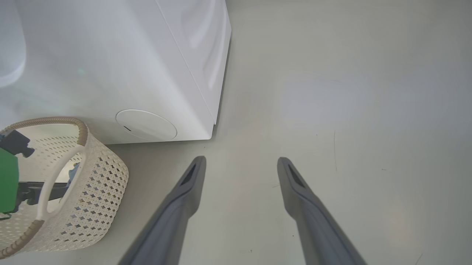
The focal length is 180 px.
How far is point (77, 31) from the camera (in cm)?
17.8
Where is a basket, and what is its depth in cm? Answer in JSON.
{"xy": [66, 229], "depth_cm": 24.4}
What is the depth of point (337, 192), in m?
0.280
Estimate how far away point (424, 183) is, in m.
0.258
